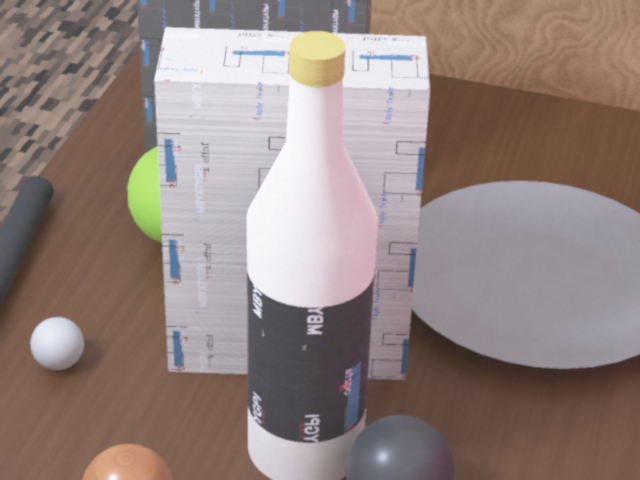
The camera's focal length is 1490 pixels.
Q: Estimate the distance from the camera to the bottle at (310, 282).
A: 0.845 metres.
Q: Which is the more faraway one, the surface at (613, 133) or the surface at (307, 392)?
A: The surface at (613, 133) lies farther out.
Q: Estimate depth: the surface at (598, 411).
A: Estimated at 1.010 metres.
Q: Which one is closer to the lens, the plate at (531, 273) or the surface at (252, 346), in this image?
A: The surface at (252, 346) is nearer the lens.
Q: Distance from camera: which is greater, the surface at (265, 145) or the surface at (17, 169)?
A: The surface at (17, 169) is deeper.
Q: Using depth, how far is the ball at (57, 343) from the surface at (613, 133)?
A: The distance is about 0.537 metres.
Q: What's the distance from my viewpoint to the ball at (57, 343)?
A: Close to 1.005 metres.
